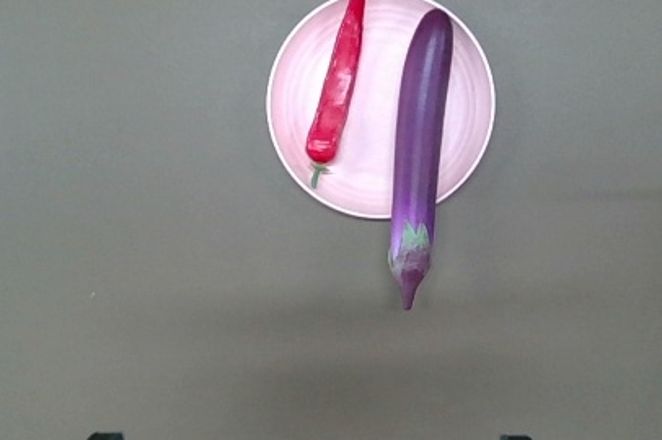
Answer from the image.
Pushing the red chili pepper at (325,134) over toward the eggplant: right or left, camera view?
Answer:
Right.
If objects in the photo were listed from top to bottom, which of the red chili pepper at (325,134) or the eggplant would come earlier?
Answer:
The eggplant.
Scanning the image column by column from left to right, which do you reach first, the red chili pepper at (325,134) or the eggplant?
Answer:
The red chili pepper.
